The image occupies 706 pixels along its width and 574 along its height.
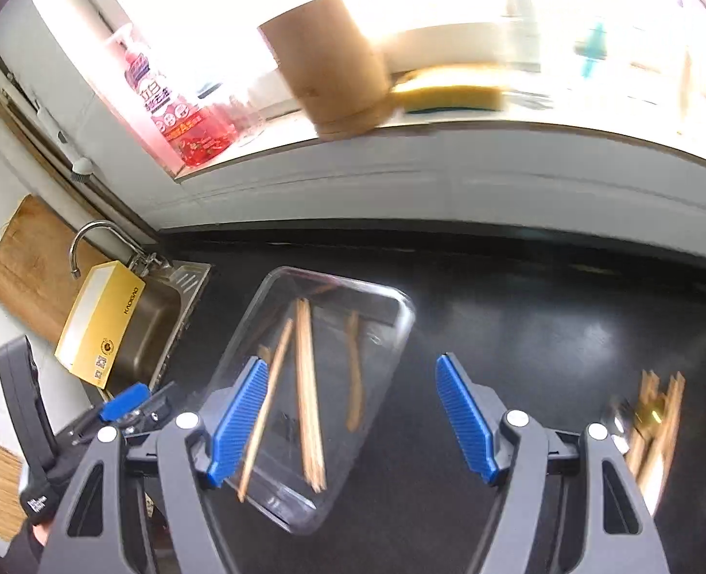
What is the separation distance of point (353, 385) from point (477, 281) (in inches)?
7.20

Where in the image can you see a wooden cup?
(331, 65)

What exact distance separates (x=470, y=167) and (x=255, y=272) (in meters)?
0.36

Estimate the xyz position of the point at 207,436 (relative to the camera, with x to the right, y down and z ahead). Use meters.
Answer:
(-0.042, 0.043, 0.071)

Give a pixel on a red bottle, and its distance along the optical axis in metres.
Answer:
[172, 103], 0.303 metres

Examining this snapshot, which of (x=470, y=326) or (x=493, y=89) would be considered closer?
(x=493, y=89)

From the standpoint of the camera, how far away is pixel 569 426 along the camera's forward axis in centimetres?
20.5

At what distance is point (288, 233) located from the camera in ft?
1.50

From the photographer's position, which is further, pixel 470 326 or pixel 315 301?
pixel 315 301

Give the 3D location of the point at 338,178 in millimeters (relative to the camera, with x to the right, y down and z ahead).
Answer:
(-17, -127, 333)

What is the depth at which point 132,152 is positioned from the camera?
39.2 cm

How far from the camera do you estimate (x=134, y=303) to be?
601 mm

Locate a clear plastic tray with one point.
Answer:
[401, 307]

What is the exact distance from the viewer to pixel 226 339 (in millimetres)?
425

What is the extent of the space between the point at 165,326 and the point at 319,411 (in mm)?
403

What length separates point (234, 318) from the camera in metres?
0.44

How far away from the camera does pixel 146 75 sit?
255 millimetres

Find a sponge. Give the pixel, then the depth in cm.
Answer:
[448,94], 21.0 cm

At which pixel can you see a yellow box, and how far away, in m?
(102, 327), 0.507 m

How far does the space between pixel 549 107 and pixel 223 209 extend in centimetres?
50.4

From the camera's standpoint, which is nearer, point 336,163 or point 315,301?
point 336,163

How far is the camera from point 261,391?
10.9cm
